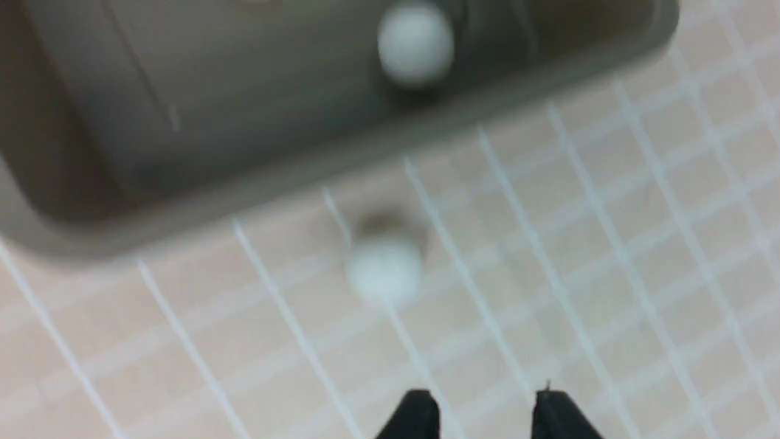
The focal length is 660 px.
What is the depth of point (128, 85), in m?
0.32
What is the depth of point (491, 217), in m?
0.38
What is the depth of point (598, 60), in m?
0.30
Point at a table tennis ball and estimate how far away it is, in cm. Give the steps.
Position in the image: (417, 34)
Opposite edges: (378, 44), (454, 44)
Apparent span = 454 - 378 = 76 px
True span ~ 3.9 cm
Distance from the camera = focal length * true span / apparent span = 660 * 3.9 / 76 = 33.9 cm
